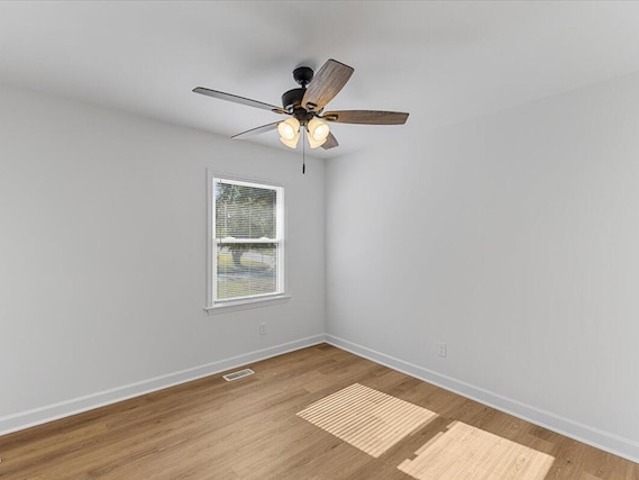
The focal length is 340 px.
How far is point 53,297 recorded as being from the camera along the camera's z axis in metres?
2.65

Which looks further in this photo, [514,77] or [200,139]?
[200,139]

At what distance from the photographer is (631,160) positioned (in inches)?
86.1

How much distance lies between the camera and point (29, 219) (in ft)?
8.37

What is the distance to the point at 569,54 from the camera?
6.53 ft

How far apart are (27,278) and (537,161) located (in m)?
3.94

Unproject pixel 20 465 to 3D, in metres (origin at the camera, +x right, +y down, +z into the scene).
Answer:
(-1.85, 1.40, 2.12)

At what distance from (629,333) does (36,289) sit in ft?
13.7

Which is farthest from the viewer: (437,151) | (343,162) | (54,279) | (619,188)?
(343,162)

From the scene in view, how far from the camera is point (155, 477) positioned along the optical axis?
2032mm

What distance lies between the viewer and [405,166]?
11.7 ft

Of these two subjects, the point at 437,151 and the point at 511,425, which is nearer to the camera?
the point at 511,425

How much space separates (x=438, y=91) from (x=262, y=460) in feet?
9.27

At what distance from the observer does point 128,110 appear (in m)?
2.92

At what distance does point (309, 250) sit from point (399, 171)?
1.51m

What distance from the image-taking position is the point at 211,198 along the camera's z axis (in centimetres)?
351

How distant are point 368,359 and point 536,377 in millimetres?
1741

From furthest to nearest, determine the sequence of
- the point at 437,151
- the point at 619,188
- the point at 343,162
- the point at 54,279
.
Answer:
the point at 343,162 > the point at 437,151 > the point at 54,279 > the point at 619,188

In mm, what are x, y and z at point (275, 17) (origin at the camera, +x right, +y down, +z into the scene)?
(-221, -1130, 1732)

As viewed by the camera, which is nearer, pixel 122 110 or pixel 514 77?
pixel 514 77

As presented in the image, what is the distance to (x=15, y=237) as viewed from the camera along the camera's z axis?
2496 millimetres

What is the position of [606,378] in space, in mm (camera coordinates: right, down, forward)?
(1945, 934, 2284)

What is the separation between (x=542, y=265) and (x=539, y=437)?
122cm
